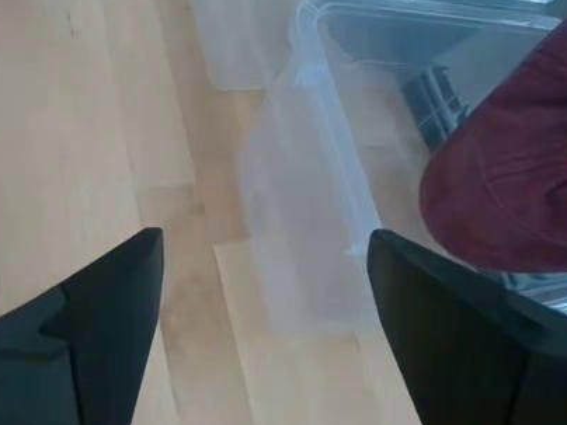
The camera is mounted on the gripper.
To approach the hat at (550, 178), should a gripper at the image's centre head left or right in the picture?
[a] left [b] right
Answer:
[b]
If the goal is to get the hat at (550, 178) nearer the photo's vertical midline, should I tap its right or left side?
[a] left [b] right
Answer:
[b]
